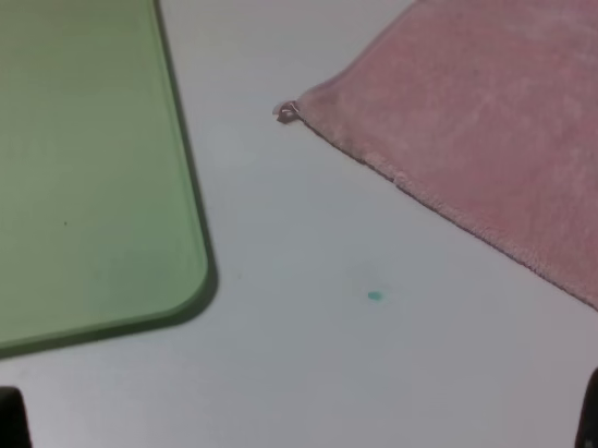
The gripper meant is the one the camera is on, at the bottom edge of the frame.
the fluffy towel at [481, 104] side-to-side offset from the jaws: Right: 153 mm
fingertips to the fluffy towel along approach axis: 408 mm
